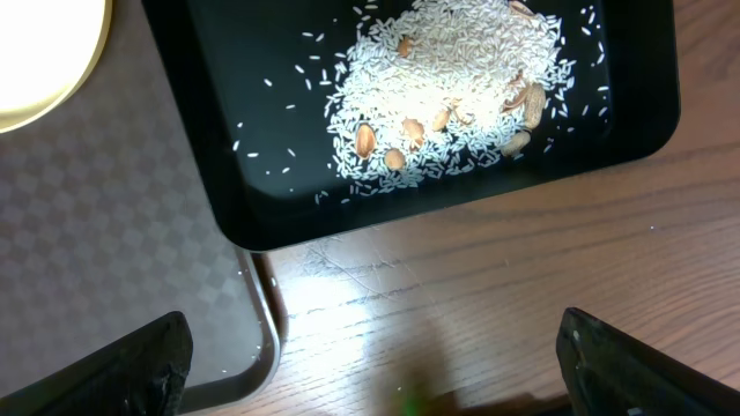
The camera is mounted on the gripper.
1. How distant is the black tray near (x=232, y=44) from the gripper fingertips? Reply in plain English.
The gap from the gripper tips to the black tray near (x=232, y=44) is around 20.9 centimeters.
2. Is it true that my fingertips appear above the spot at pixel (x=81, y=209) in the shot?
No.
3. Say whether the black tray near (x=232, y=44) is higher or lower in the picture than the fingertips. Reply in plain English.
The black tray near (x=232, y=44) is higher in the picture.
